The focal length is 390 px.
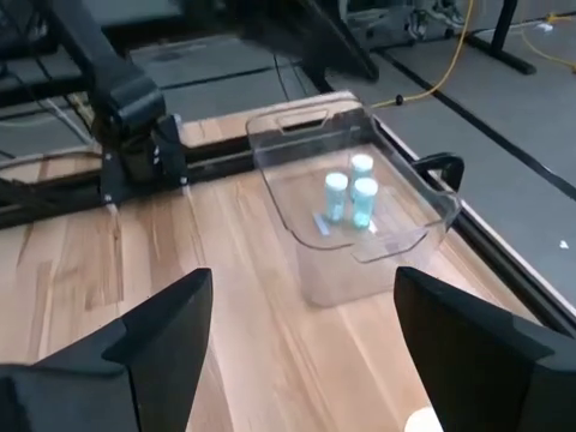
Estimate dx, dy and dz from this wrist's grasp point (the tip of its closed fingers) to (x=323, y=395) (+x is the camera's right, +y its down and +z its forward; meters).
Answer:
(0.026, 0.144, 0.241)

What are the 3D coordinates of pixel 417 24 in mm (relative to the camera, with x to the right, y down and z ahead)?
(1025, -1525, 3111)

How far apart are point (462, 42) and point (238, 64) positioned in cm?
174.1

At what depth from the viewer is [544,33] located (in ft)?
10.291

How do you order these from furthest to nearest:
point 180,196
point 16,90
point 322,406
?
1. point 16,90
2. point 180,196
3. point 322,406

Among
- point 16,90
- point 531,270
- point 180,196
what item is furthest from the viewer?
point 16,90

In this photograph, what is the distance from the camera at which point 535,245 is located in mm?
1565

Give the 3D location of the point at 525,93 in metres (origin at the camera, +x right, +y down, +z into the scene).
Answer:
(1.480, -0.770, 2.466)

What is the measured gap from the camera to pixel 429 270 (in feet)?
1.476

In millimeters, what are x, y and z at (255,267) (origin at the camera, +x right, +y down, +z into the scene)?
(-39, 60, 459)

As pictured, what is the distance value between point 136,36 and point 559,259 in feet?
5.324

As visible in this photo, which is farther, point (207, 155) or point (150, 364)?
point (207, 155)

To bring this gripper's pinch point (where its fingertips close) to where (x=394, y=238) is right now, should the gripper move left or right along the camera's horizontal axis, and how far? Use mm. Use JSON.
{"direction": "right", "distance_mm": 91}

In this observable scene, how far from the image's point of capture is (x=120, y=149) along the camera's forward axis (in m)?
0.499

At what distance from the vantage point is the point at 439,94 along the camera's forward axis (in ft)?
8.171

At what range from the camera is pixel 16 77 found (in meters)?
0.724

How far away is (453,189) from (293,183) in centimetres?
23.1

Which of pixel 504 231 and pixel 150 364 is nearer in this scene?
pixel 150 364

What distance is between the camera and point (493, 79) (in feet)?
8.588

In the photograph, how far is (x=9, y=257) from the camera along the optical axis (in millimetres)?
480

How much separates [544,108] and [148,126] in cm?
254.3

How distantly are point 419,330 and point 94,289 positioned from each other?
438mm

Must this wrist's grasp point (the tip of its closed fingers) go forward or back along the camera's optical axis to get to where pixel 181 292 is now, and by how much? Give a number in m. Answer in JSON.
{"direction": "back", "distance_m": 0.023}

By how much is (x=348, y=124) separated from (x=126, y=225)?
14.57 inches

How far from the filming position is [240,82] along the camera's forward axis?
2713mm

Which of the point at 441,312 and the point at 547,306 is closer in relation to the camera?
the point at 441,312

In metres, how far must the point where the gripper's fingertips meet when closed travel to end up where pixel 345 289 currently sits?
0.302
